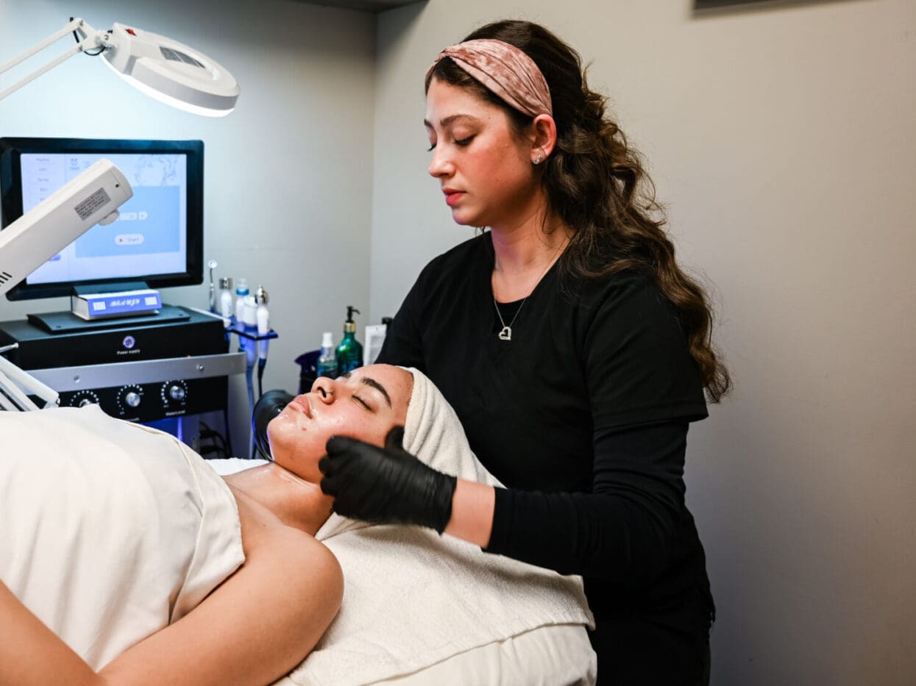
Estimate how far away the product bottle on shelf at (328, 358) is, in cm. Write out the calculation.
Endpoints: (327, 332), (327, 377)
Real size ≈ 12.0 cm
Apparent size = 377 − 332 = 45 px
Focal length ≈ 840 px
Distance = focal length × real size / apparent size = 840 × 12.0 / 45 = 224.0 cm
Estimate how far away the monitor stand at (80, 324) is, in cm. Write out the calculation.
Endpoints: (29, 323), (189, 314)
Real size ≈ 36.2 cm
Apparent size = √((189 − 29)² + (323 − 314)²) = 160 px
Distance = focal length × real size / apparent size = 840 × 36.2 / 160 = 190.1 cm
